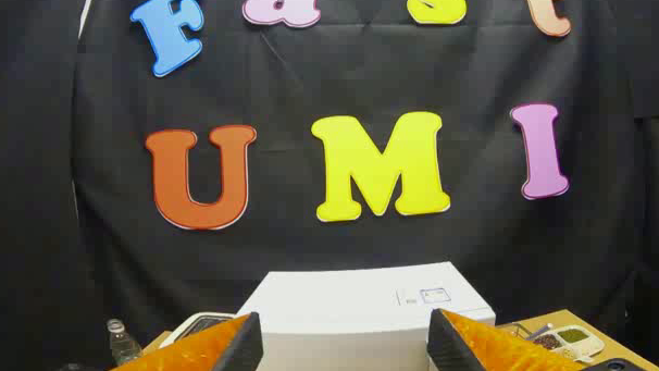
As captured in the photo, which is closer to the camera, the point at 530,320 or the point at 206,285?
the point at 530,320

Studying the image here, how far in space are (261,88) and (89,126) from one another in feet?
1.614

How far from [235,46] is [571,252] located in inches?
44.16

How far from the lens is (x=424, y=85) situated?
2.679ft

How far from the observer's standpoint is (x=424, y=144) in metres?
0.824

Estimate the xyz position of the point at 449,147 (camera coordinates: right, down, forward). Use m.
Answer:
(0.298, -0.105, 0.822)

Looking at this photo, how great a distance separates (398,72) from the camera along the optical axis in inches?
32.11

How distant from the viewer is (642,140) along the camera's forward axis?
72.8cm

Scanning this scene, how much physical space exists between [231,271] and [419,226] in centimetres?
48.5

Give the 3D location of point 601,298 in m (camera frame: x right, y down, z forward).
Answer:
(0.828, 0.421, 0.779)

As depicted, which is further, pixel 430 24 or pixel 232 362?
pixel 430 24

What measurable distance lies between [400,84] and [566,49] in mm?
537

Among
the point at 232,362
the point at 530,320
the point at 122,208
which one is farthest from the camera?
the point at 122,208

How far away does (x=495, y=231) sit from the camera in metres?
0.812

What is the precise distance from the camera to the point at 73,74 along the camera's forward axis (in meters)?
0.728

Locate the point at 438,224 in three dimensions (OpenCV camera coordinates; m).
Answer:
(0.269, 0.113, 0.826)

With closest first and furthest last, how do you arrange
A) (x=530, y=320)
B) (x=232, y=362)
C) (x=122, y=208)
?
1. (x=232, y=362)
2. (x=530, y=320)
3. (x=122, y=208)

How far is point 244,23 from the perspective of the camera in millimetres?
817

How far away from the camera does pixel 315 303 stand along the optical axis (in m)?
0.513

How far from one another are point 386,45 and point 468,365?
86.5cm

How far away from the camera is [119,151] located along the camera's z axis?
0.790 m

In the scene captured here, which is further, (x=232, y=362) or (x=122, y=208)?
(x=122, y=208)

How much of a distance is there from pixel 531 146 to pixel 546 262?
36.7cm
